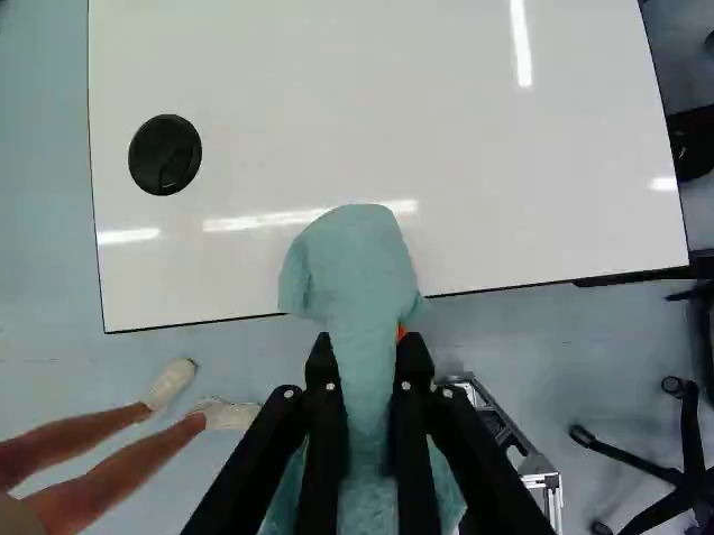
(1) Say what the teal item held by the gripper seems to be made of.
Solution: Soft fabric
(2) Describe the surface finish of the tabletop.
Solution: The tabletop is plain white and glossy, with bright streaks of reflected light.
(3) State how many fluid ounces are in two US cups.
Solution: Two US cups equal 16 US fluid ounces.
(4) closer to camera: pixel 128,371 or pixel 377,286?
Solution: pixel 377,286
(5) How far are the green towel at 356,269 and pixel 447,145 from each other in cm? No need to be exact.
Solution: 17
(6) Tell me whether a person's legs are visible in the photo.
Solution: Yes, a person's legs are visible at the lower left.
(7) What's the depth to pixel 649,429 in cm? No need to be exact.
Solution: 90
